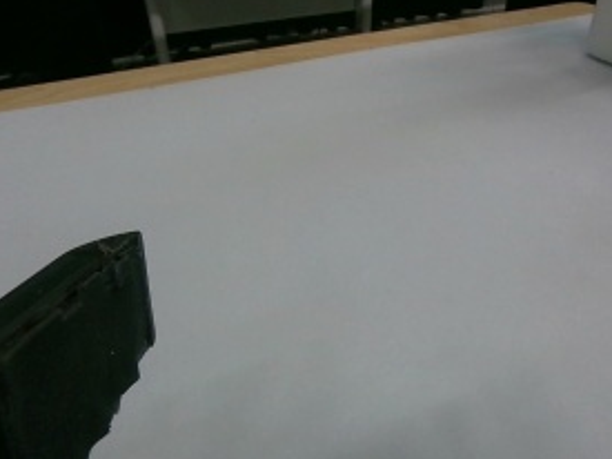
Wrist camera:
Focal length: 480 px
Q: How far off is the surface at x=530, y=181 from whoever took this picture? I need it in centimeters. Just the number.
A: 28.1
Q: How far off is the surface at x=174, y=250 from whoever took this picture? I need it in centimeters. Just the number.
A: 24.3
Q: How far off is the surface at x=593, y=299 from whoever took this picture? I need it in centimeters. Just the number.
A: 20.9
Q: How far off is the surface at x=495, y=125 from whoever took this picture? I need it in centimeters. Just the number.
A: 33.3
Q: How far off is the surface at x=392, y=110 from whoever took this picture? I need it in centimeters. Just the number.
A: 35.4
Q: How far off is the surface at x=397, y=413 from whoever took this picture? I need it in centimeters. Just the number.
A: 17.1
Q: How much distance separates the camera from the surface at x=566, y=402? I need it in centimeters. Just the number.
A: 17.1
